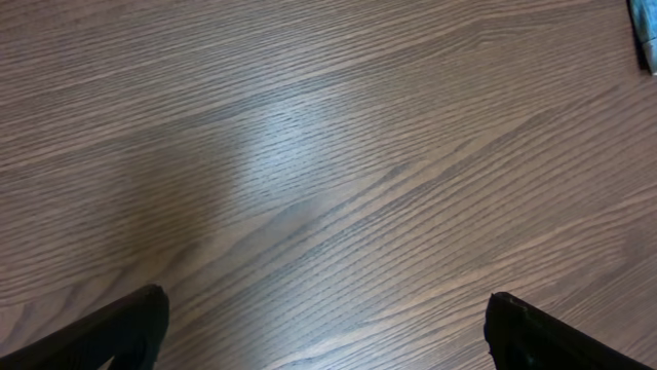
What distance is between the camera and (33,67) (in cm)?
22.7

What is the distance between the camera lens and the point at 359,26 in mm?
281

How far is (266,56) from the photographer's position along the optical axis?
26.4cm

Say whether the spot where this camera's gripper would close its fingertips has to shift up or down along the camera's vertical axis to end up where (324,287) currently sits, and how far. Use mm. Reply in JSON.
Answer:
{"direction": "down", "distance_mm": 53}

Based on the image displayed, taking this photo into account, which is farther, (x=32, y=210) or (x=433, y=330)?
(x=433, y=330)

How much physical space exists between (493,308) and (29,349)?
10.5cm

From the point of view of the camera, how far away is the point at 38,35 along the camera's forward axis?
0.742 feet

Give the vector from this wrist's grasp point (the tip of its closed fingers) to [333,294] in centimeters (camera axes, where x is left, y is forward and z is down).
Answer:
(-0.4, 19.2, 6.0)

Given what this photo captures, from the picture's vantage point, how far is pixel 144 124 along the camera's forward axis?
24.5cm

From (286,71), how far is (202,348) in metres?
0.23

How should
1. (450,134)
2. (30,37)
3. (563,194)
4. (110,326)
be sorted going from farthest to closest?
1. (563,194)
2. (450,134)
3. (30,37)
4. (110,326)

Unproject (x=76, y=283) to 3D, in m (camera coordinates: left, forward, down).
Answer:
(0.184, 0.239, 0.070)

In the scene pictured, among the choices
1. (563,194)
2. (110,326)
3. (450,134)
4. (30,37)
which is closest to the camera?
(110,326)

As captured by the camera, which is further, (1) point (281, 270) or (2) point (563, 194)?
(2) point (563, 194)

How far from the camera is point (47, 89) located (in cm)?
22.9

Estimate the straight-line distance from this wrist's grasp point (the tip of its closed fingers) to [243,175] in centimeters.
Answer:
18.7

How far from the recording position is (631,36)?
35.4 centimetres

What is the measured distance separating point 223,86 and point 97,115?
9.1 cm

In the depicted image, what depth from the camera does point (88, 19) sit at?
0.23 m

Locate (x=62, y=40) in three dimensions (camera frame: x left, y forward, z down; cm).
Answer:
(18.7, 23.0, -10.1)

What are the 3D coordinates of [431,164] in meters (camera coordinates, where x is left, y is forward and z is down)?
(-0.093, 0.305, -0.019)

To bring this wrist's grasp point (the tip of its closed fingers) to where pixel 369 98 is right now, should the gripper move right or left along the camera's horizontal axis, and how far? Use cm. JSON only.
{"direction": "right", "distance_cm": 3.5}

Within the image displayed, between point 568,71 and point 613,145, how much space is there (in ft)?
0.32

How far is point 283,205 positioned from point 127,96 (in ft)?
0.46

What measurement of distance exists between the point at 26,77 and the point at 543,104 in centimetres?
43.5

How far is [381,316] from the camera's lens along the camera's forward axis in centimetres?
30.0

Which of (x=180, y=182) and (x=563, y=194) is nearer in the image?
(x=180, y=182)
